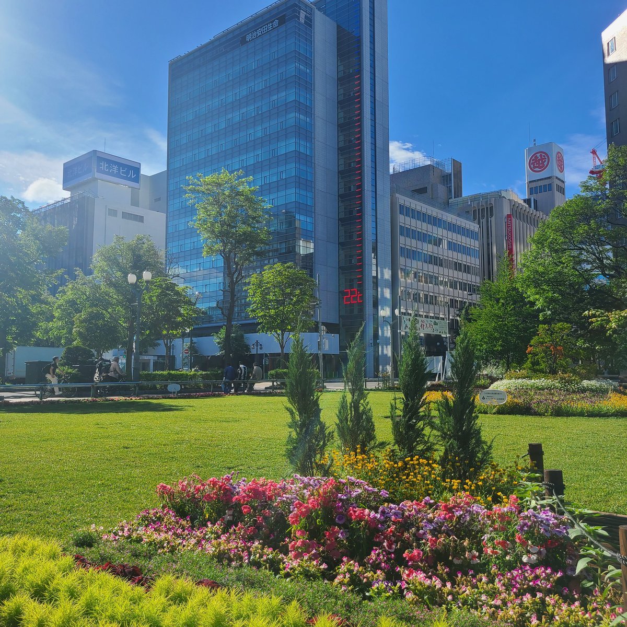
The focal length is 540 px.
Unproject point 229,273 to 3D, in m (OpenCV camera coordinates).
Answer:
(-6.05, -2.92, 39.06)

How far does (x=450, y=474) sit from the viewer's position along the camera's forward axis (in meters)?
6.11

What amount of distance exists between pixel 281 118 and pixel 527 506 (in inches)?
2902

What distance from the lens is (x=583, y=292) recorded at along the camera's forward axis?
34000 mm

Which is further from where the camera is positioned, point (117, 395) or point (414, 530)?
point (117, 395)

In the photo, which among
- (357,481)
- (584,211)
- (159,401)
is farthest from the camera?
(584,211)

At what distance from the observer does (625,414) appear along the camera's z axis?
1958cm

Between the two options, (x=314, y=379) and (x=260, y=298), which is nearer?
(x=314, y=379)

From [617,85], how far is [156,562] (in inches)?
2528

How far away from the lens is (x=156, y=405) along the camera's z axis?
22344mm

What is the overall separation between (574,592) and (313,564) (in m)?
1.96

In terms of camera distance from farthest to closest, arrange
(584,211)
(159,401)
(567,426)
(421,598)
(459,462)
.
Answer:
(584,211) > (159,401) > (567,426) > (459,462) > (421,598)

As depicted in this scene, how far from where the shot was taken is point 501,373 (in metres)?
34.3

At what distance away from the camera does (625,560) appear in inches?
113

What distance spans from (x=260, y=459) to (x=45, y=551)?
5564mm

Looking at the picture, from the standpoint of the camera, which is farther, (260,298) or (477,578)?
(260,298)

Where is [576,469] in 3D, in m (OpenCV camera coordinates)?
(4.51, 2.68, 9.30)

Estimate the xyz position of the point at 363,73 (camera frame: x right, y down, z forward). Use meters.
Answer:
(7.00, -33.68, 76.00)

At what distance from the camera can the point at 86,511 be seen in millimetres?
6414

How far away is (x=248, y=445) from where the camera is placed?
1160cm

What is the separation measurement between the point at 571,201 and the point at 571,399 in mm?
19679

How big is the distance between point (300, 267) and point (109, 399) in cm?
4735

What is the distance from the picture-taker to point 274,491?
5422mm
